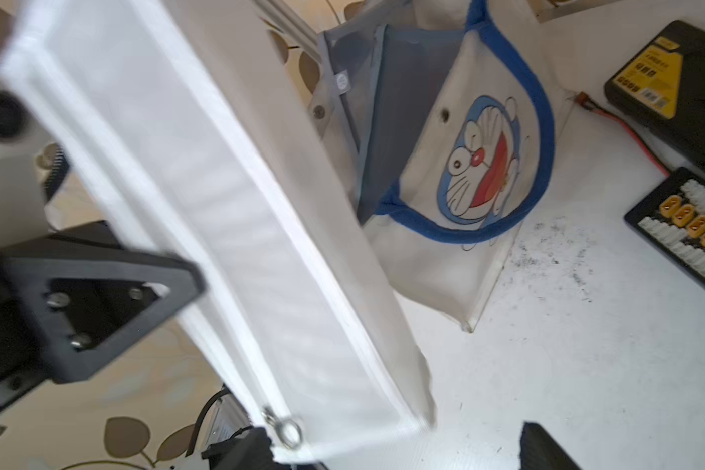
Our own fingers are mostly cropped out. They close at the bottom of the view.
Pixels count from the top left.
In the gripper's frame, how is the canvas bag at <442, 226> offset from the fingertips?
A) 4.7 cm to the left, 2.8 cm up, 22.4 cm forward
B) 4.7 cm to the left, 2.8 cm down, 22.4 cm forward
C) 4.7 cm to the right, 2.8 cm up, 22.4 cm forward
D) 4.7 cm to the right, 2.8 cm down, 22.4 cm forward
D)
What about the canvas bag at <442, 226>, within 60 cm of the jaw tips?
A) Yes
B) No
A)
